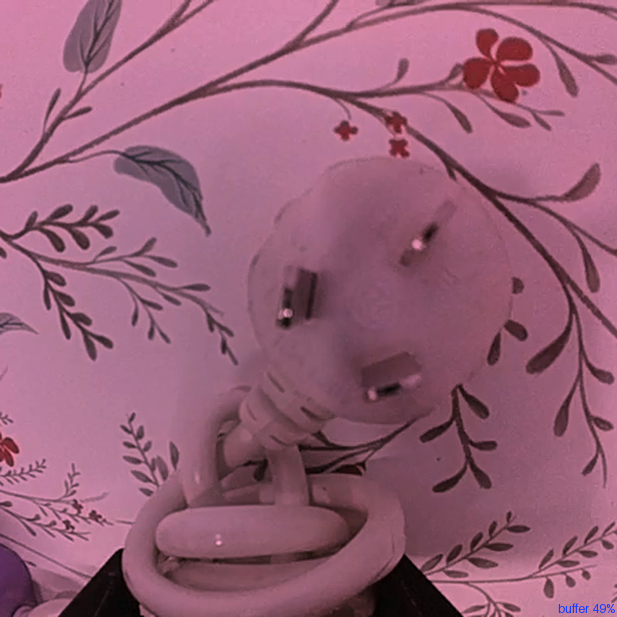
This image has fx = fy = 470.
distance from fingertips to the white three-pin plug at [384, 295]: 6.7 cm.
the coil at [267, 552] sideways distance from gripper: Right 0.2 cm.
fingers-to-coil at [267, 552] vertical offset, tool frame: Up 1.7 cm.
